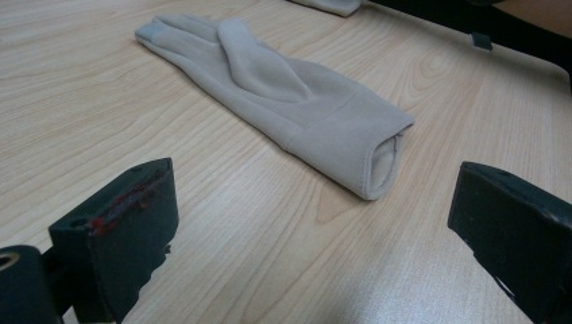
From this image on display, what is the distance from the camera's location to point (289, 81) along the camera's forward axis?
0.220 meters

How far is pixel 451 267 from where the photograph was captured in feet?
0.453

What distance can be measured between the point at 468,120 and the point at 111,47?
297mm

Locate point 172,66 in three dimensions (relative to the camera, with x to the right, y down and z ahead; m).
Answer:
(-0.090, -0.075, 0.232)

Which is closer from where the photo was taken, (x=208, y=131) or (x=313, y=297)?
(x=313, y=297)

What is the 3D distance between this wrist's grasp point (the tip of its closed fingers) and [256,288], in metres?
0.051

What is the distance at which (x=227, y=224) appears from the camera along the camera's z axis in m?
0.139

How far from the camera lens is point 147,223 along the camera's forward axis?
0.073m

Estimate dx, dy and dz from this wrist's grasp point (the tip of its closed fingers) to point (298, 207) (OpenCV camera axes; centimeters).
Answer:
(-0.3, 1.7, 3.9)

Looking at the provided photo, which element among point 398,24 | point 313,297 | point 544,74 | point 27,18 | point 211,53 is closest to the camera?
point 313,297

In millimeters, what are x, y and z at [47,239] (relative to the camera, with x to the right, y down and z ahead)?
(-101, 33, 123)

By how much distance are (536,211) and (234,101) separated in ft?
0.573

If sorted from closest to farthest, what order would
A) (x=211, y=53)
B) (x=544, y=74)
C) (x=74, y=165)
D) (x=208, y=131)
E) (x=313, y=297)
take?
1. (x=313, y=297)
2. (x=74, y=165)
3. (x=208, y=131)
4. (x=211, y=53)
5. (x=544, y=74)

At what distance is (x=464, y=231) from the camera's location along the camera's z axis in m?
0.084

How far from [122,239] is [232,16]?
0.306 metres

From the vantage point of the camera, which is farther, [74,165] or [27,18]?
[27,18]

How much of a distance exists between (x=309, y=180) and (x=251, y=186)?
33 mm

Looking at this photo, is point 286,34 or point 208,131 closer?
point 208,131

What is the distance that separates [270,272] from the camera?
126 mm

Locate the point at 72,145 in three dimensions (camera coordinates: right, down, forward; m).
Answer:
(-0.119, -0.009, 0.162)

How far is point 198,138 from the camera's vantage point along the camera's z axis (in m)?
0.178

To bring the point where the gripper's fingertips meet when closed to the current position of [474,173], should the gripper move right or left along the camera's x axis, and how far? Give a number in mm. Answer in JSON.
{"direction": "right", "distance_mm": 41}

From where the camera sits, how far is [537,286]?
63 millimetres

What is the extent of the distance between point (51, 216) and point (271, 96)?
148 millimetres

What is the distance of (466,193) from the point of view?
82mm

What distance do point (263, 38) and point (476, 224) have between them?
0.260m

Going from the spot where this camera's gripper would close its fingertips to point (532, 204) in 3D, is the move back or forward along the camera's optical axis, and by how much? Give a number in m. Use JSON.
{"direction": "back", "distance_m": 0.049}
